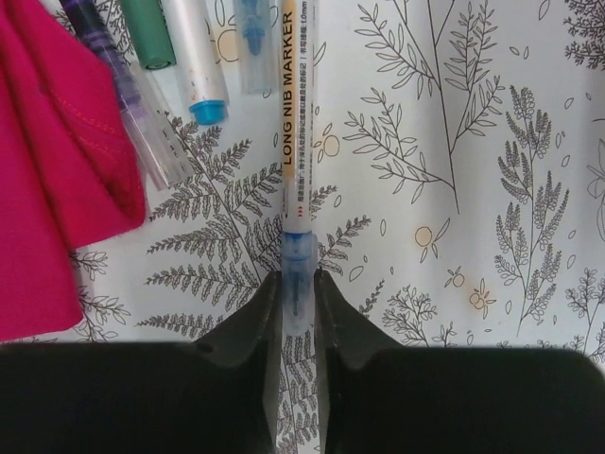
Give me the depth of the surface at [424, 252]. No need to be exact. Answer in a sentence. The camera is separated from the surface at [424, 252] by 6 inches.
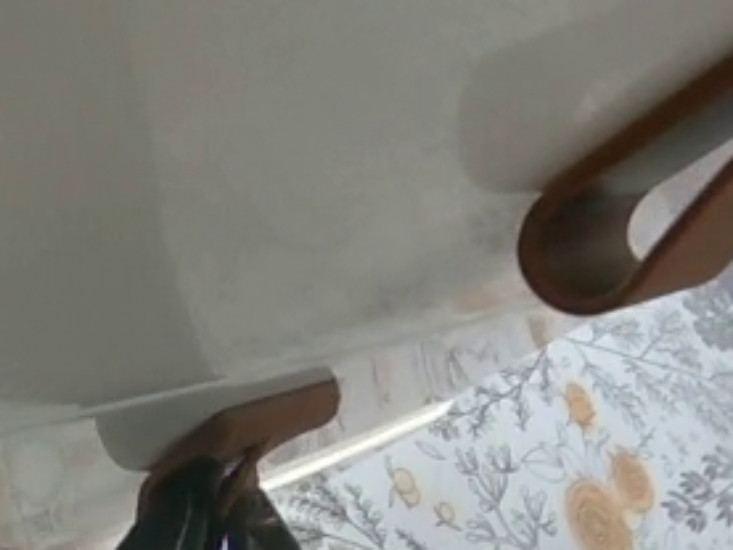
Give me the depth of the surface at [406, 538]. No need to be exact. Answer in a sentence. The camera is separated from the surface at [406, 538] by 13 inches.
